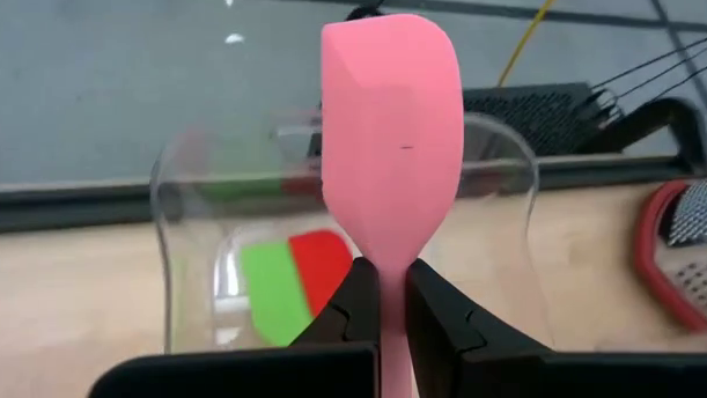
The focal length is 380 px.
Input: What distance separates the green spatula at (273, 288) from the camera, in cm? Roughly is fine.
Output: 21 centimeters
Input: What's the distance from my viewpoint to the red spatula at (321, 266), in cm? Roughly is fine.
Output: 22 centimeters
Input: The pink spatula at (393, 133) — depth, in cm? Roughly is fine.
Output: 9 centimeters
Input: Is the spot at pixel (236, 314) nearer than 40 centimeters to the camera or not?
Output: yes
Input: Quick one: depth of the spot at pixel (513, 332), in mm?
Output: 63 millimeters
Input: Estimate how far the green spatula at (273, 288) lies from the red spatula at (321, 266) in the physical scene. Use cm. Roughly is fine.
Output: 3 centimeters
